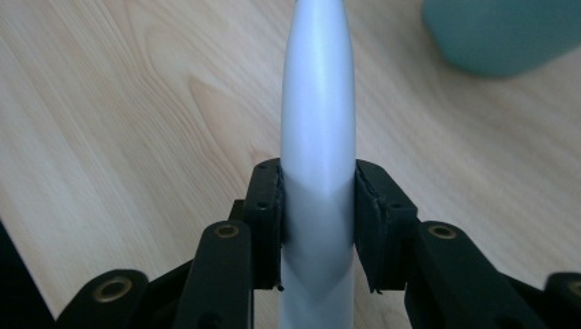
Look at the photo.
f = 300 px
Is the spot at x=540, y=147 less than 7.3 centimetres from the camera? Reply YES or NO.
NO
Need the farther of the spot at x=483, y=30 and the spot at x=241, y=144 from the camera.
the spot at x=241, y=144
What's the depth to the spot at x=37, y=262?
15.5 centimetres
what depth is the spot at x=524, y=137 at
14.3 centimetres
